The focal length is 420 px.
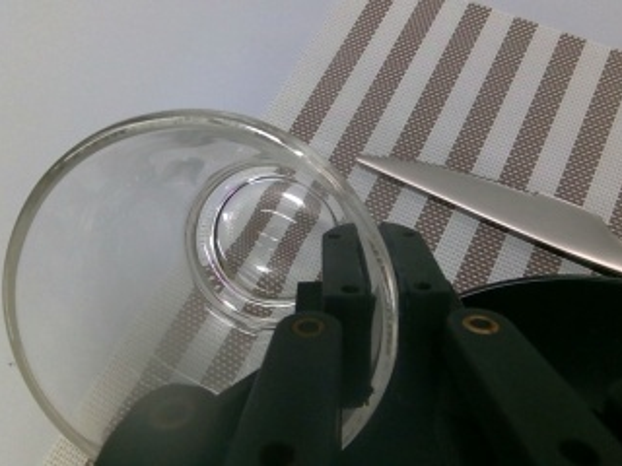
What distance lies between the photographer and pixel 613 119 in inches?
6.90

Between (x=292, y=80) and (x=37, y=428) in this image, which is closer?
(x=37, y=428)

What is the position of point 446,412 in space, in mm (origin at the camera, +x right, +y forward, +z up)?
(24, 73, -32)

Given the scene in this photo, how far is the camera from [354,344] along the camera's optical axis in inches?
3.15

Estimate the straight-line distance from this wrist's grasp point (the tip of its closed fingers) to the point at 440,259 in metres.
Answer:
0.065

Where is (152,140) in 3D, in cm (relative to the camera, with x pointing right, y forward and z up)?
(-6.1, 16.6, 3.6)

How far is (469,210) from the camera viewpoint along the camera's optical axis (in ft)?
0.550

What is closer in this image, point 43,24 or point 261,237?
point 261,237

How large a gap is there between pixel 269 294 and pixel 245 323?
0.048ft

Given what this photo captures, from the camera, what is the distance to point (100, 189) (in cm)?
17.1

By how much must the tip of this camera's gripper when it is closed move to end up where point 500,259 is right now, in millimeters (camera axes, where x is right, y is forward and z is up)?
(61, 51, -4)

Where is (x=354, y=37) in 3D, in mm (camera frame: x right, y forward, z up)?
(21, 202, 94)

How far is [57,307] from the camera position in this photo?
16.6 cm

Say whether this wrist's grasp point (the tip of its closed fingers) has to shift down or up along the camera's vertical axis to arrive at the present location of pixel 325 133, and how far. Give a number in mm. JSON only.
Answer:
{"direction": "up", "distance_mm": 51}

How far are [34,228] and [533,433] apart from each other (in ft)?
0.600

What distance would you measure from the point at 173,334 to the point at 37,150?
112mm

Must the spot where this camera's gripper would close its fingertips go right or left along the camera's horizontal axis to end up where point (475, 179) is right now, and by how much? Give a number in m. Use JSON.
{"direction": "right", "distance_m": 0.054}

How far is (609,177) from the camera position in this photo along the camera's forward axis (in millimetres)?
168

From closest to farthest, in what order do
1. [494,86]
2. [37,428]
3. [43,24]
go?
[37,428], [494,86], [43,24]

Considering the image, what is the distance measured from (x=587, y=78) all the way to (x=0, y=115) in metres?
0.276

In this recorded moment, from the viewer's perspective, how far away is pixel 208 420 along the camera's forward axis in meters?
0.056

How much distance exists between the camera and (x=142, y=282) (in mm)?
173

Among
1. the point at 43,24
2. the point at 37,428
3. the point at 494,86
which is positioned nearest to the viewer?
the point at 37,428

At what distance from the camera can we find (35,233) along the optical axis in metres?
0.169

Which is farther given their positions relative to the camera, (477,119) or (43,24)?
(43,24)

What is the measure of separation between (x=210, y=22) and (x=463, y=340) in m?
0.206

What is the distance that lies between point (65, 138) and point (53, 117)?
1.5cm
